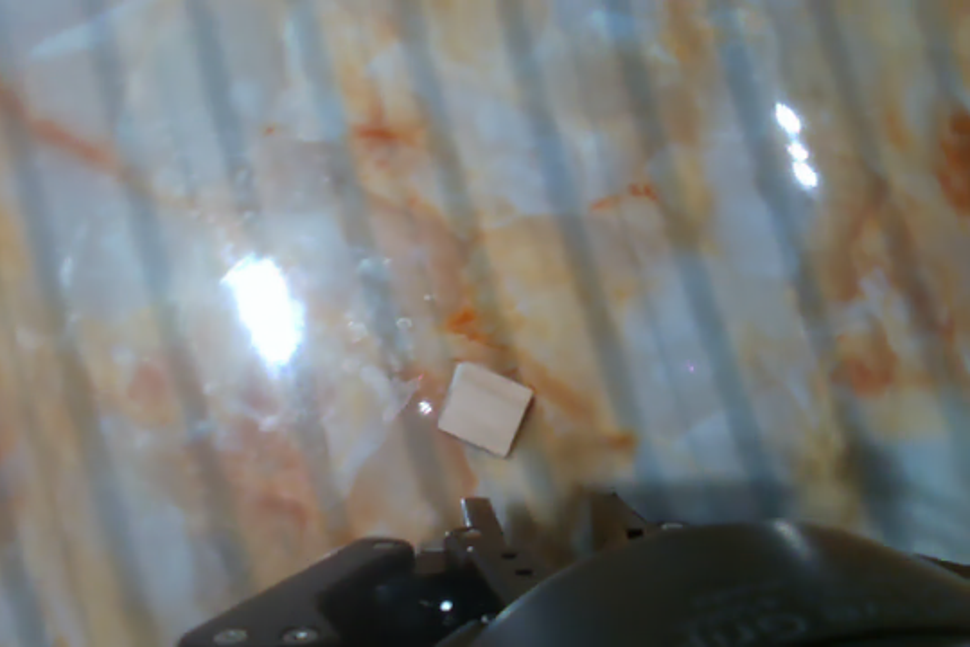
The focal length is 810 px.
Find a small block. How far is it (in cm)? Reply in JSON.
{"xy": [489, 401], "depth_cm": 32.3}
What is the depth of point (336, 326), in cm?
35.7
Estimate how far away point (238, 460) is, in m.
0.35
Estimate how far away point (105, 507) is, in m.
0.35
